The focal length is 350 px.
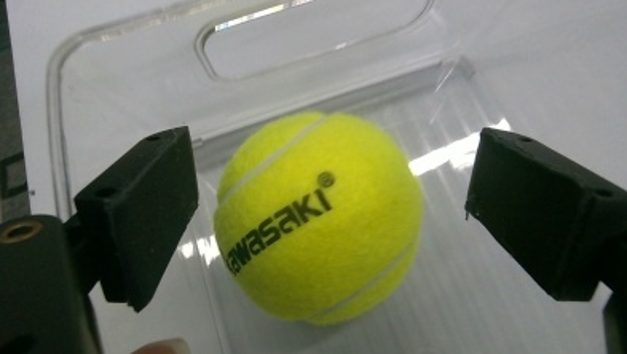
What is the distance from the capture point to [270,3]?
185 millimetres

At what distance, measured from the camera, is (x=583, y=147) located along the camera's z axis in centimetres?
15.2

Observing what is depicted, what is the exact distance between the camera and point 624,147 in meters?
0.15

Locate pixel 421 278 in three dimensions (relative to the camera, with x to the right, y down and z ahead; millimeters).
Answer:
(43, 40, 137)

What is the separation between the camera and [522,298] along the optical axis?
0.13 metres

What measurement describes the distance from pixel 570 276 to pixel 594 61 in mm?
143

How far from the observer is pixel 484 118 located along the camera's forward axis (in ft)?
0.51

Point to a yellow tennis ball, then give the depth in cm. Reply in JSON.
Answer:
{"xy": [319, 217], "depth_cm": 8.6}

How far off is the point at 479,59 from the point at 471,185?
0.308ft

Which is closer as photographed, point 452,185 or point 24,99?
point 452,185

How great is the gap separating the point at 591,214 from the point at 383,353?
0.09 meters

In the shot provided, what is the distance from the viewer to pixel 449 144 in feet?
0.50

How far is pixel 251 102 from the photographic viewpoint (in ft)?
0.53

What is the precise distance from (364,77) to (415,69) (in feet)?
0.08

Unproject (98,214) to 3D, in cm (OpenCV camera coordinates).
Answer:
(-4.2, 0.7, 6.6)

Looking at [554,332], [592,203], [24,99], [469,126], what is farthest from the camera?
[24,99]

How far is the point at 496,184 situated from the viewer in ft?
0.29

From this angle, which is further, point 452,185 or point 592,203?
point 452,185
